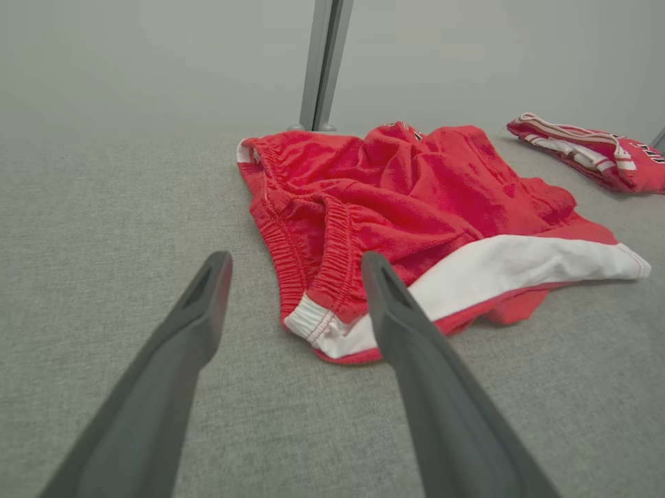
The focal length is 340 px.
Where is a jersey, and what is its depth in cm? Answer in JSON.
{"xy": [605, 156], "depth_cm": 38.1}
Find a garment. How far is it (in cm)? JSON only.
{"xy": [419, 214], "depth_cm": 20.7}
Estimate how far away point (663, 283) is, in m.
0.262
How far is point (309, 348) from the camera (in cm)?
18.1
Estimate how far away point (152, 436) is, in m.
0.057
